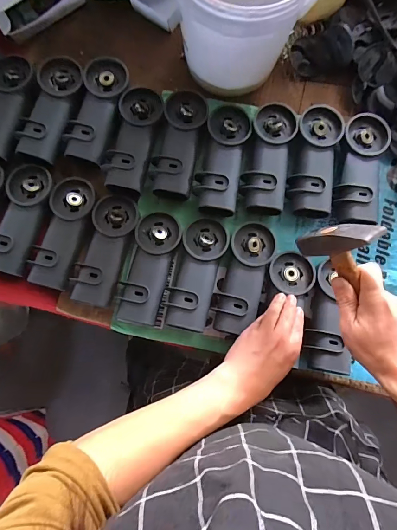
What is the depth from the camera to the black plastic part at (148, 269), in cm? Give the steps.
Opposite edges: (163, 213), (137, 323)
Real span parallel to the image plane ≈ 16.0 cm
Span in the image = sqrt((163 - 137)^2 + (323 - 213)^2) = 113 px
Focal length ≈ 320 px
Depth = focal length * real span / span in the image = 320 * 16.0 / 113 = 45.3 cm
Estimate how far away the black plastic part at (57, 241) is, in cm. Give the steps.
Opposite edges: (79, 177), (44, 287)
Real span parallel to the image plane ≈ 16.5 cm
Span in the image = sqrt((79 - 44)^2 + (287 - 177)^2) = 115 px
Depth = focal length * real span / span in the image = 320 * 16.5 / 115 = 45.9 cm
